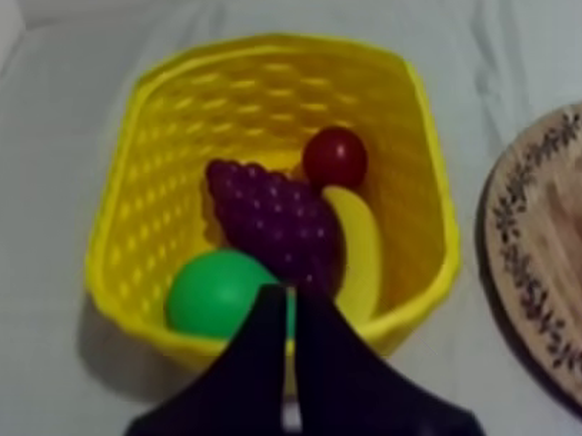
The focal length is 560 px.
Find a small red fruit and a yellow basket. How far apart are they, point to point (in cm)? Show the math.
Small red fruit: pixel (335, 153), depth ≈ 39.2 cm
Yellow basket: pixel (242, 97), depth ≈ 40.7 cm
Difference in the image plane ≈ 7.9 cm
Depth difference = 40.7 − 39.2 = 1.5 cm
Distance = √(difference in the image plane² + depth difference²) = √(7.9² + 1.5²) = 8.0 cm
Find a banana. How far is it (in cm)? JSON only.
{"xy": [359, 293], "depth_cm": 32.2}
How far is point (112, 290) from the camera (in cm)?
26.8
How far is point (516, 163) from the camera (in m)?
0.394
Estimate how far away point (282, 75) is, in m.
0.394
